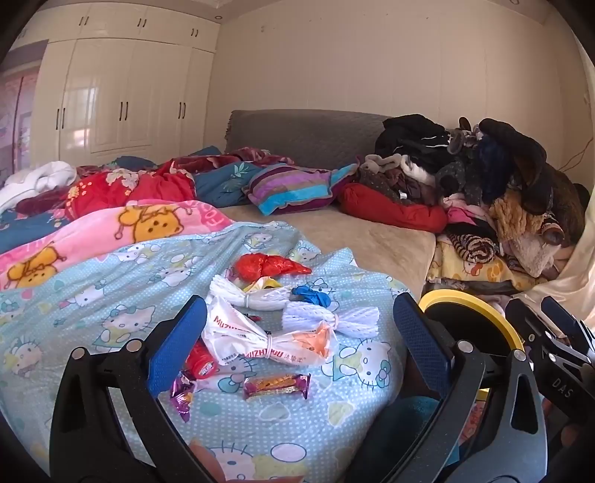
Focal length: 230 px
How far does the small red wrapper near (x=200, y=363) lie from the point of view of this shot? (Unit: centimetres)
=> 21.9 cm.
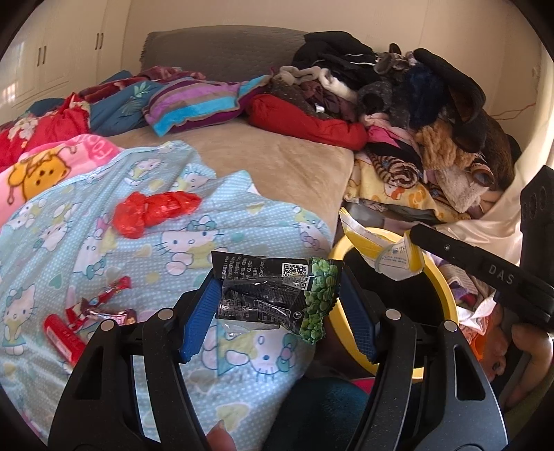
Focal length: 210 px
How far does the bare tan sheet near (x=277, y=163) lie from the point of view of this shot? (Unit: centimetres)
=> 56.7 cm.
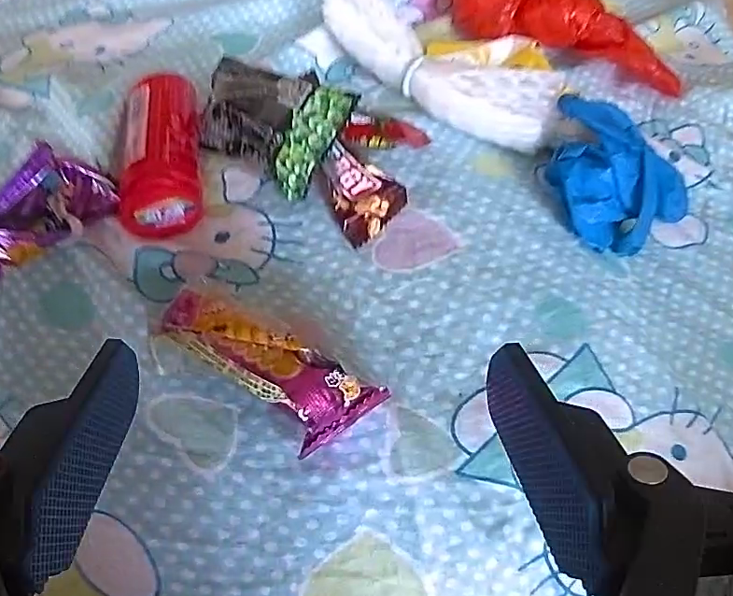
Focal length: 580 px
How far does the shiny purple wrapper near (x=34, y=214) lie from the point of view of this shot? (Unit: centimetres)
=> 18.9 cm.
